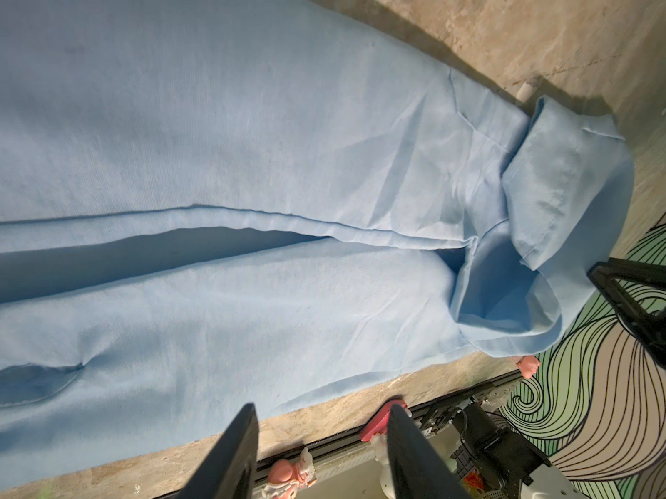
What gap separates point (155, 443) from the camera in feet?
0.579

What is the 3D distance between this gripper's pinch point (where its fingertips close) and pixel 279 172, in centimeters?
9.7

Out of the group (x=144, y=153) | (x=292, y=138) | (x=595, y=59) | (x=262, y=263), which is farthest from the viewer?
(x=595, y=59)

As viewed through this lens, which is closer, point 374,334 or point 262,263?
point 262,263

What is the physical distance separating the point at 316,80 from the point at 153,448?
228 millimetres

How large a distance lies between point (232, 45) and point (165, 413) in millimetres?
192

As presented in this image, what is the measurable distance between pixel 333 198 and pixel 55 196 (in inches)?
4.52

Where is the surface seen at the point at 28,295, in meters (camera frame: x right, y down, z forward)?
(-0.123, 0.017, 0.107)

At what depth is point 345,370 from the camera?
0.258 metres

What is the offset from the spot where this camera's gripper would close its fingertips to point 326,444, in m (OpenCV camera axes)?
(-0.006, 0.196, 0.284)

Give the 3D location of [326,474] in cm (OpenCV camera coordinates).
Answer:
(-1.1, 32.8, 42.8)

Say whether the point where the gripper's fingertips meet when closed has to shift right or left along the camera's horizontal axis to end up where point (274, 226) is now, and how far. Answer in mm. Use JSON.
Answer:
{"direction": "left", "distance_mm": 26}

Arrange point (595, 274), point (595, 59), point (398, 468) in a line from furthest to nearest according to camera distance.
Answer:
point (595, 274), point (595, 59), point (398, 468)

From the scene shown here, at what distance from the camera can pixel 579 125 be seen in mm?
212

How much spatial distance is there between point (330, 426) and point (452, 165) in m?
0.321

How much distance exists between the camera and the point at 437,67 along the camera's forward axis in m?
0.143

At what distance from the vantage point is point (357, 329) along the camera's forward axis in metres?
0.230

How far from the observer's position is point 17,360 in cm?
11.8

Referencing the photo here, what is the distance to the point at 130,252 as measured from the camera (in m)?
0.122

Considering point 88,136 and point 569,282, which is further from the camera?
point 569,282

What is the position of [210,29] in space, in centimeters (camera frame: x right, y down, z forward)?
(-4.3, -7.2, 9.7)

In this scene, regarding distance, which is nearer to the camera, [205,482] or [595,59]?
[205,482]

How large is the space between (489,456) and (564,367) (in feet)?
1.236

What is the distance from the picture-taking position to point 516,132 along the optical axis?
0.661 feet

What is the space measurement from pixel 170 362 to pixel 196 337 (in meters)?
0.020

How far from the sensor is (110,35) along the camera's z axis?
89 mm

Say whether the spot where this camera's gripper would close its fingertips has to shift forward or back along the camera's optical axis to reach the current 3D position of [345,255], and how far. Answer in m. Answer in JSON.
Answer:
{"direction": "forward", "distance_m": 0.081}
